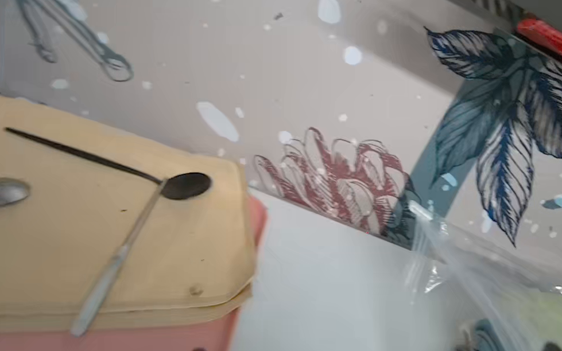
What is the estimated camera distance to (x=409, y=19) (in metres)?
0.439

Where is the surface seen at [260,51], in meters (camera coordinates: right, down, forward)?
(-0.021, -0.144, 0.486)

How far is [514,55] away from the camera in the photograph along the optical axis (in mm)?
436

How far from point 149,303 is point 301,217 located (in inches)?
8.28

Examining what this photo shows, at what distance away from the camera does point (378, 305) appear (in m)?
0.451

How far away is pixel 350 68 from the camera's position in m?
0.481

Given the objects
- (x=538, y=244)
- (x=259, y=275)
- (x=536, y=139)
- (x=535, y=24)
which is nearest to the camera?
(x=535, y=24)

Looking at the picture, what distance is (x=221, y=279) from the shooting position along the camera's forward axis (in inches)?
16.05

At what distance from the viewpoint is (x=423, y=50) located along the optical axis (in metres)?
0.455

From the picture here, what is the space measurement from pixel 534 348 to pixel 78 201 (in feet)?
1.406

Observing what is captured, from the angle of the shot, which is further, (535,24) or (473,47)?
(473,47)

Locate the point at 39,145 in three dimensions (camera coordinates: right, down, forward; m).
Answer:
(-0.240, -0.033, 0.467)

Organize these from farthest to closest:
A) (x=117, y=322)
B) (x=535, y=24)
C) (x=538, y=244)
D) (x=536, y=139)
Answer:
(x=538, y=244), (x=536, y=139), (x=117, y=322), (x=535, y=24)

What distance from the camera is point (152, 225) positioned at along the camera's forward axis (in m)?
0.434

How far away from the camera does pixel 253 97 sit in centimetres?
51.6

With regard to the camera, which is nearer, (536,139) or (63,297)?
(63,297)

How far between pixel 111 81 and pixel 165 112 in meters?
0.068

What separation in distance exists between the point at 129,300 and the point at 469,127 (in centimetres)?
43.3

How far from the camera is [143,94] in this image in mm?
533

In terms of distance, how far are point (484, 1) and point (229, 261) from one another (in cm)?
33.2

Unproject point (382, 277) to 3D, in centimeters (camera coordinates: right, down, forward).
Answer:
(13.3, 12.2, 49.0)

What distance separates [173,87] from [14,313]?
275mm
